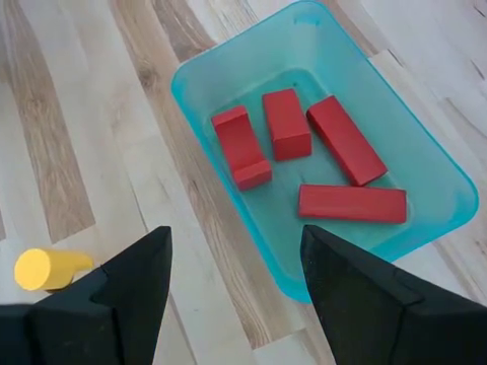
Estimate the actual length of the red bar @ (362,166).
[a] 0.163 metres
[b] 0.035 metres
[c] 0.016 metres
[d] 0.075 metres
d
How wide is the red bar @ (362,166), so I know how far to open the claw?
[a] 0.038 metres
[b] 0.027 metres
b
